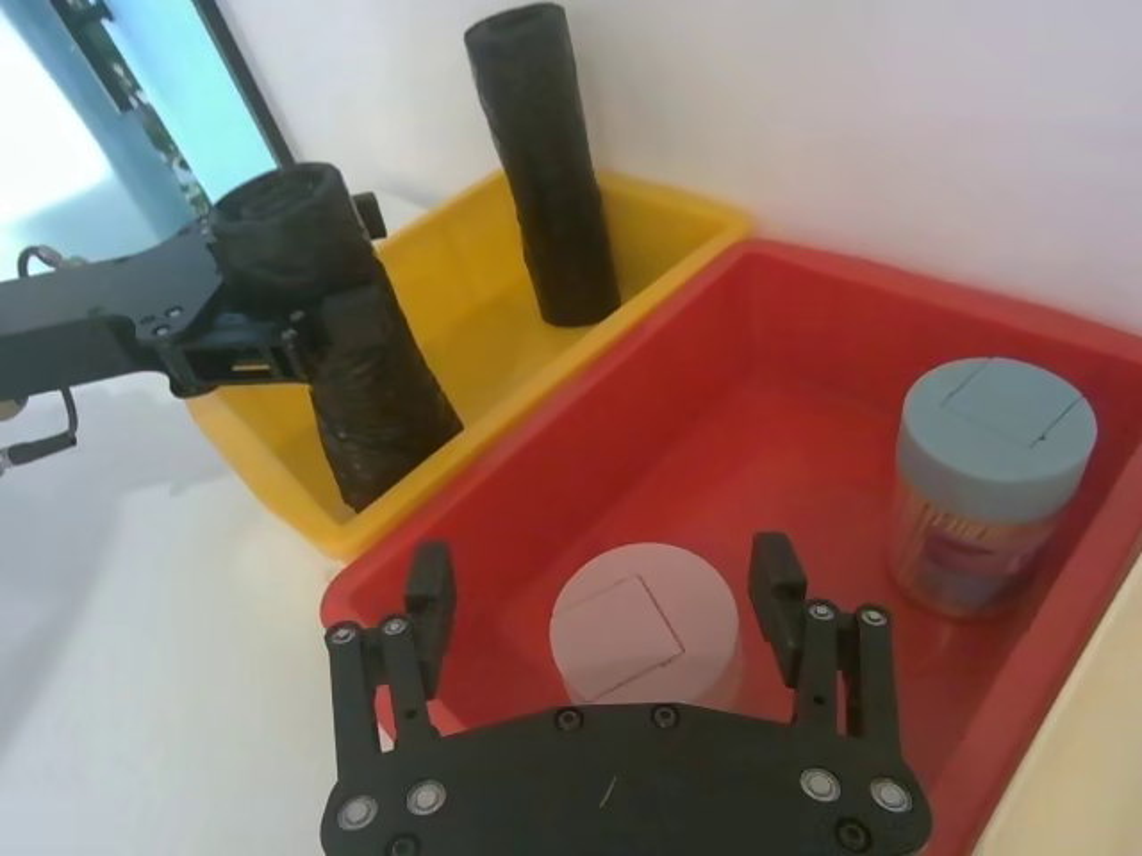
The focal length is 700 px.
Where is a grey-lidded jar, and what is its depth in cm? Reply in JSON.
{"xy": [985, 464], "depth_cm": 18.9}
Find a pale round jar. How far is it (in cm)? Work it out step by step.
Location: (643, 625)
Opposite edges: (550, 621), (739, 626)
Size in the image = sqrt((739 - 550)^2 + (626 - 621)^2) = 189 px
True size: about 4.9 cm
Depth = focal length * true size / size in the image = 700 * 4.9 / 189 = 18.1 cm
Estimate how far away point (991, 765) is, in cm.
14.8
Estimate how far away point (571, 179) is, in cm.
33.8
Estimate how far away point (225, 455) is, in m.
0.289
